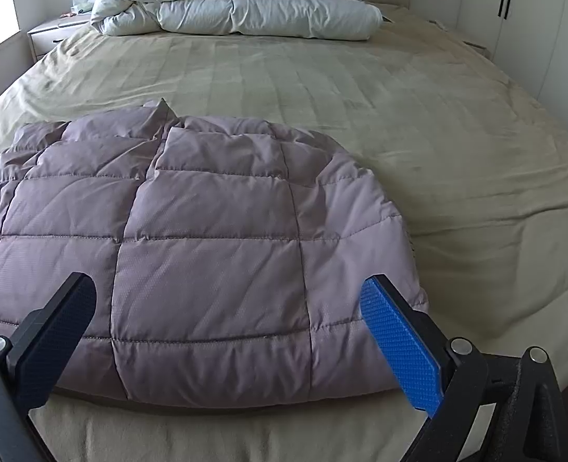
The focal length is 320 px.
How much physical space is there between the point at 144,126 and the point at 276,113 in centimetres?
27.1

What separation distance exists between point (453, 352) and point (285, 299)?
157 mm

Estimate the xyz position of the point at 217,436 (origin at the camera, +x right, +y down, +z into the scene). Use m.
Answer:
(-0.044, 0.168, 0.217)

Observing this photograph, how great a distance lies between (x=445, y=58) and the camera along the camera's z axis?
0.919 meters

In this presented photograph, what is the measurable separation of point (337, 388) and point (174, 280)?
0.145 meters

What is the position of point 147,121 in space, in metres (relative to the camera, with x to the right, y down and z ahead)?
(-0.155, -0.124, 0.328)

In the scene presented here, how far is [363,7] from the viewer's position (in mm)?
813

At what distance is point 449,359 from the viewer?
0.241ft

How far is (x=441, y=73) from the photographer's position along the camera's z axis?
2.618ft

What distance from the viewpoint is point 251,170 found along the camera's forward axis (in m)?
0.292

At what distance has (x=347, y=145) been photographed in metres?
0.486

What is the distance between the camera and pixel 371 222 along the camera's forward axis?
0.272 metres

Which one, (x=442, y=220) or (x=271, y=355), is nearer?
(x=271, y=355)

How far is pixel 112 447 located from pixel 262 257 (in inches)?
8.03

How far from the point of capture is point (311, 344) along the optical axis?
214mm

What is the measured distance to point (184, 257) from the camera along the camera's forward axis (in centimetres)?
22.2

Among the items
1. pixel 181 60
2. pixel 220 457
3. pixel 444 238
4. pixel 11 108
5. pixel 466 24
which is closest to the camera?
pixel 220 457

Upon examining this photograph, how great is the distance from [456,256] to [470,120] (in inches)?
16.84

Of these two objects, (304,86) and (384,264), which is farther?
(304,86)

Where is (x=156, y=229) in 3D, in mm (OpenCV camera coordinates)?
(-97, 0, 231)

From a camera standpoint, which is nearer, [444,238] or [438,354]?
[438,354]

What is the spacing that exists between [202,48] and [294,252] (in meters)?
0.731

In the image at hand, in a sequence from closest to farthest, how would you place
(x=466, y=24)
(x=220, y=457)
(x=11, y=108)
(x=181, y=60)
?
1. (x=220, y=457)
2. (x=11, y=108)
3. (x=181, y=60)
4. (x=466, y=24)
